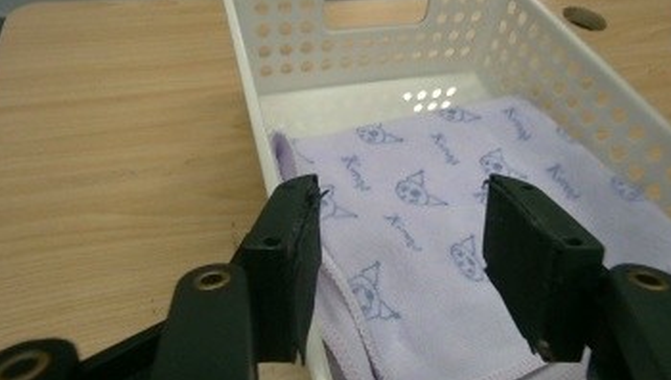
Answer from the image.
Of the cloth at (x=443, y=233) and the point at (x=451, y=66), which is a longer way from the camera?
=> The point at (x=451, y=66)
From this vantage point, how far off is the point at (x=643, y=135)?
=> 21.8 cm
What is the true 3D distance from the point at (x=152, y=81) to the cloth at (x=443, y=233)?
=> 24.5 cm
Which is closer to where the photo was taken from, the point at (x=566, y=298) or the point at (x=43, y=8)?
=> The point at (x=566, y=298)
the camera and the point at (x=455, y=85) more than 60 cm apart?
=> No
